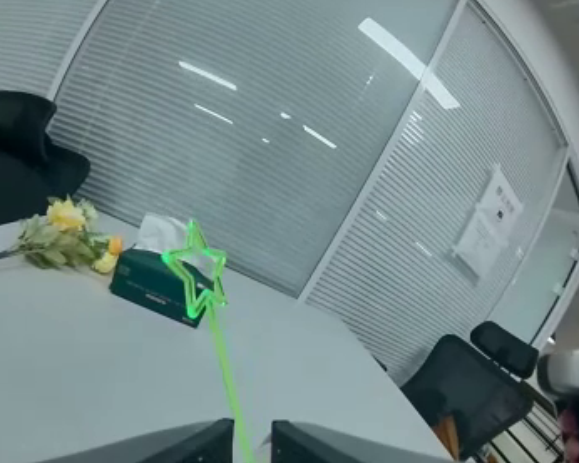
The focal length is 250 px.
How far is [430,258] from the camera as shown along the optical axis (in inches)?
41.36

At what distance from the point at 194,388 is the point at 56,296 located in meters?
0.23

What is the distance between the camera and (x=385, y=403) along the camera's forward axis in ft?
1.49

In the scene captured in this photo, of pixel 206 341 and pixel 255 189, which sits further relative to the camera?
pixel 255 189

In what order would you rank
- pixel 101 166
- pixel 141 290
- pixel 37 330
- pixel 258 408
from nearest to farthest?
pixel 37 330, pixel 258 408, pixel 141 290, pixel 101 166

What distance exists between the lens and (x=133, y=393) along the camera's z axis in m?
0.19

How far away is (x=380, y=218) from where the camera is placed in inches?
37.68

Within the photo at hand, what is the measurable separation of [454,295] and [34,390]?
4.767 feet

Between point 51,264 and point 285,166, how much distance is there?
701 millimetres

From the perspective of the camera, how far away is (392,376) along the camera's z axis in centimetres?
111.7

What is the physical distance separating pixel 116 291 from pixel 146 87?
0.69 m

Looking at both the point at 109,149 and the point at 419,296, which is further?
the point at 419,296

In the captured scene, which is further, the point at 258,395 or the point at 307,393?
the point at 307,393

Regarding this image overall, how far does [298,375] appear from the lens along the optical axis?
0.39m

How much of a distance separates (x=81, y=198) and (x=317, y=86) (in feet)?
2.79

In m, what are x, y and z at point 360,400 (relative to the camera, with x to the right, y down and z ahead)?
(0.150, 0.319, 0.415)

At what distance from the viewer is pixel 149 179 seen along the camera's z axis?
0.74 meters

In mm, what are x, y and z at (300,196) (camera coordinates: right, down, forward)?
(37, -118, 872)

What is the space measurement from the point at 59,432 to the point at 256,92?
0.91 metres

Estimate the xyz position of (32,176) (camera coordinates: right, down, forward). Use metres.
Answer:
(-0.646, -0.193, 0.479)

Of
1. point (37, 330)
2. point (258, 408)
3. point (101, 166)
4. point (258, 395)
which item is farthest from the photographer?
point (101, 166)

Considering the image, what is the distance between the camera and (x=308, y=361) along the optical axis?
0.47m

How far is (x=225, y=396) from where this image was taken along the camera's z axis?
255 millimetres
